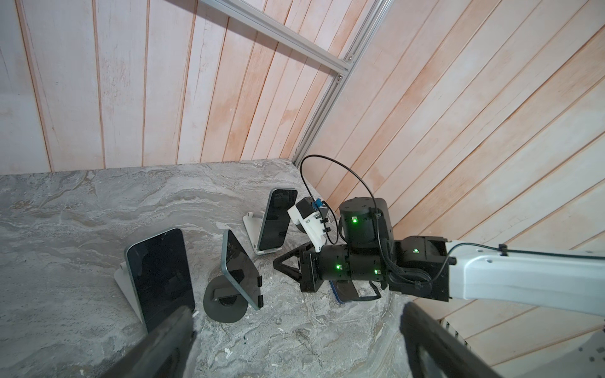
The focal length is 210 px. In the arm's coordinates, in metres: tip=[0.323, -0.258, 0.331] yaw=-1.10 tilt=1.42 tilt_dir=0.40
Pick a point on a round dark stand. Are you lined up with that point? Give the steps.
Round dark stand: pixel (222, 305)
Where the gripper would land if lowered straight down: below the image
Error right in the image ≈ 0.002 m
Error up in the image ≈ 0.157 m
Image right, in the arm's axes = (cos(yaw), sin(yaw)) = (cos(-1.10), sin(-1.10)) = (0.454, -0.891)
Image up, in the arm's axes = (-sin(yaw), cos(yaw)) = (0.891, 0.454)
Move = error right · image right + error up · image up = 0.002 · (0.454, -0.891) + 0.157 · (0.891, 0.454) = (0.141, 0.069) m
Target = tip + move = (0.323, -0.258) + (0.141, 0.069) = (0.464, -0.189) m
Distance to move = √(0.141² + 0.069²) = 0.157 m
Lined up (within 0.02 m)? 0.157 ≥ 0.02, so no
